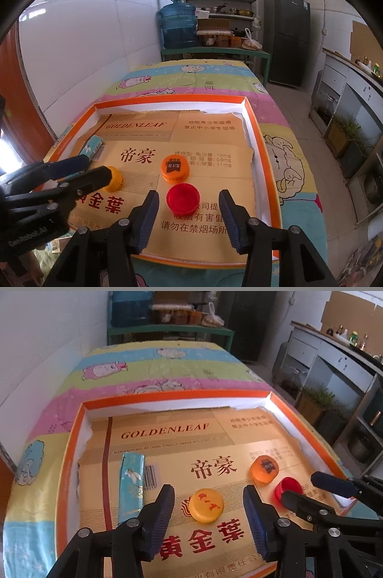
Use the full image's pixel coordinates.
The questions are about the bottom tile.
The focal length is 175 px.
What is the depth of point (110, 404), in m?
0.199
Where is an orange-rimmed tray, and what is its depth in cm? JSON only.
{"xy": [69, 464], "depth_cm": 12.6}
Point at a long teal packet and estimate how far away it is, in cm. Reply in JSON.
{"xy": [132, 484], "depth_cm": 13.5}
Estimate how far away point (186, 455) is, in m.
0.184
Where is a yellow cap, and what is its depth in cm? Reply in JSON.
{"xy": [205, 505], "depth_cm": 13.8}
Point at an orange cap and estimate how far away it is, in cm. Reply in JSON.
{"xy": [264, 469], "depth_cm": 17.6}
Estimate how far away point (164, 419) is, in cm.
22.6
